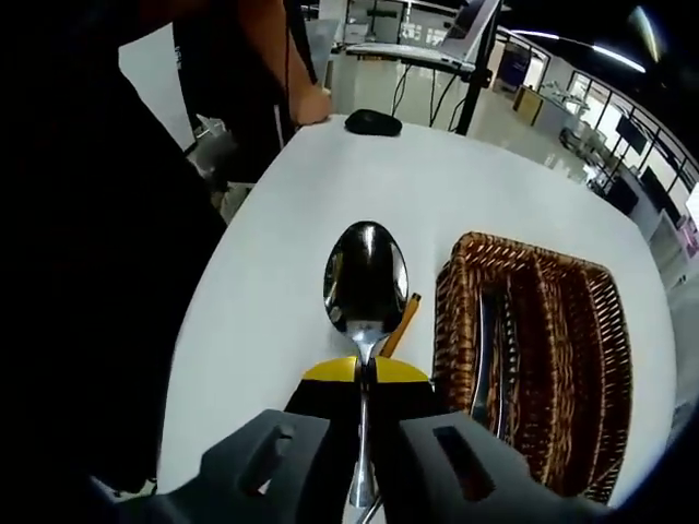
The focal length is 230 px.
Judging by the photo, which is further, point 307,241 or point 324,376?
point 307,241

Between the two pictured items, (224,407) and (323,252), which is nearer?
(224,407)

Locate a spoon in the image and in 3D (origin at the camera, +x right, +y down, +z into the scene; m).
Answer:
(365,282), at (0.002, 0.015, 0.125)

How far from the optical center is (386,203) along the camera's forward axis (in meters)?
0.259

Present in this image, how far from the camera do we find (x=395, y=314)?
126 millimetres

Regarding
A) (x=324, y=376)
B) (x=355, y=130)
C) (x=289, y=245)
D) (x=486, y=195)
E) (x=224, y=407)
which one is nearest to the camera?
(x=324, y=376)

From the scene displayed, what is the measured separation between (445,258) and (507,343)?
10.6 cm

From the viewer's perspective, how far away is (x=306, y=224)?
0.758 ft

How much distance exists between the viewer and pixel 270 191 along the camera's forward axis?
0.849ft

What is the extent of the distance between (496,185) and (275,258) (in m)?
0.331

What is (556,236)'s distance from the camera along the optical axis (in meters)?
0.256

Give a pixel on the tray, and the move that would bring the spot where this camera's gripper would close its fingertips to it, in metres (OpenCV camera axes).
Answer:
[535,349], offset (0.132, 0.024, 0.010)

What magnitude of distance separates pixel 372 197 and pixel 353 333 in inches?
7.10

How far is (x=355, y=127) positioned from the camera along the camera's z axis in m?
0.353

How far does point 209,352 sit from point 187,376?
0.108 feet

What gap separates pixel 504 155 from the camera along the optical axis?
1.241 feet

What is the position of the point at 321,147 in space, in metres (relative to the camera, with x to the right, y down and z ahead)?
(-0.063, -0.163, 0.323)

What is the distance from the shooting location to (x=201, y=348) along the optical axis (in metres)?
0.145

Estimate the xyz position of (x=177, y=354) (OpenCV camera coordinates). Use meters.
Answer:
(-0.160, 0.087, 0.137)
